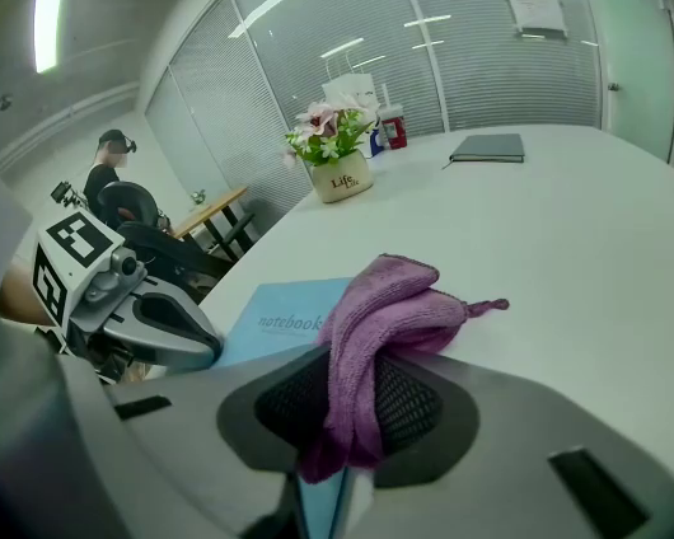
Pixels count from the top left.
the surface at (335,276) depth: 209mm.
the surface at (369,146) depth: 577mm.
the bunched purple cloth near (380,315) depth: 96mm.
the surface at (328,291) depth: 182mm.
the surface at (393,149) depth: 597mm.
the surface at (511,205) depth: 177mm.
